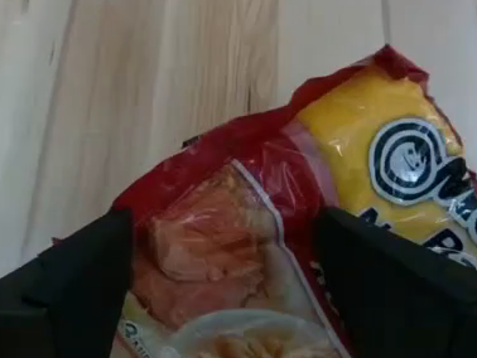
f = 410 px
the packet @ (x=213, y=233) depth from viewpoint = 9.7 cm
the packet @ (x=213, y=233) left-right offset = left 0.4 cm
